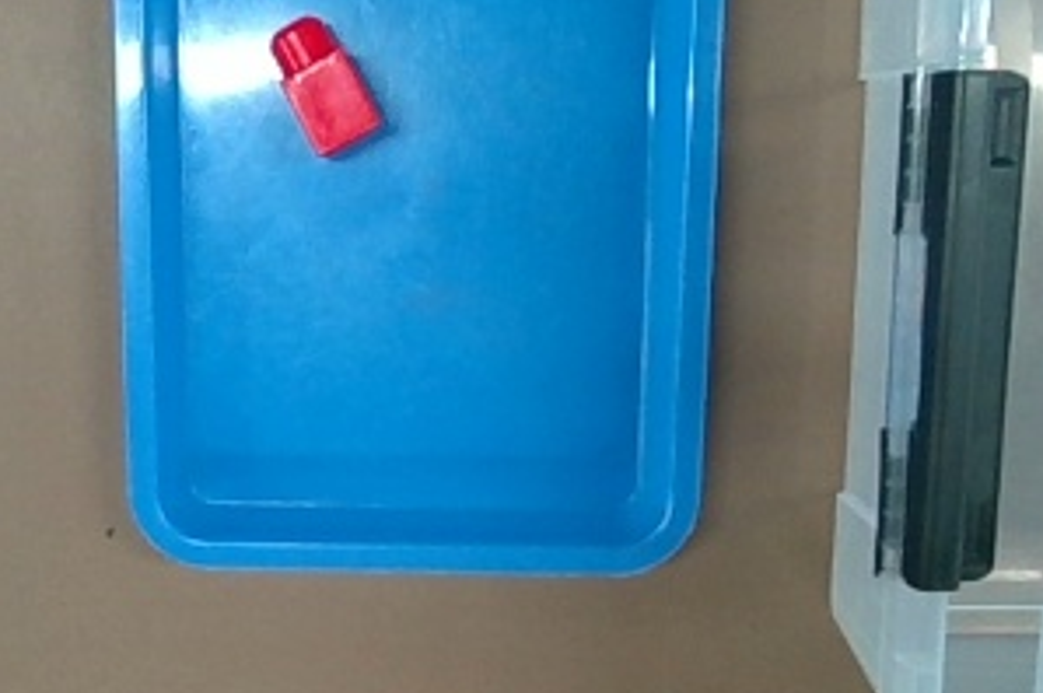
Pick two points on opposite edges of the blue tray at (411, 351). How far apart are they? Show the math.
Actual size ≈ 26.5 cm
Edge pixels: (120, 192), (715, 192)
Apparent size = 715 - 120 = 595 px
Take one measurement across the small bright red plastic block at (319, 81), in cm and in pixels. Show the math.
Actual size ≈ 5.7 cm
Edge pixels: (291, 27), (352, 141)
Apparent size = sqrt((352 - 291)^2 + (141 - 27)^2) = 129 px
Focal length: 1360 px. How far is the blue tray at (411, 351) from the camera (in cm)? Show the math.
Depth = focal length * actual size / apparent size = 1360 * 26.5 / 595 = 60.6 cm
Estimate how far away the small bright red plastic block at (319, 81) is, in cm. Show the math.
Depth = focal length * actual size / apparent size = 1360 * 5.7 / 129 = 60.1 cm
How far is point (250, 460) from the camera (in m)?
0.658
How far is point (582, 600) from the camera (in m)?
0.663
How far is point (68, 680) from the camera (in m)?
0.687
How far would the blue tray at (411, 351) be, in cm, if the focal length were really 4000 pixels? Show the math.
Depth = focal length * actual size / apparent size = 4000 * 26.5 / 595 = 178.2 cm
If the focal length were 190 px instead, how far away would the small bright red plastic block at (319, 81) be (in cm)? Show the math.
Depth = focal length * actual size / apparent size = 190 * 5.7 / 129 = 8.4 cm
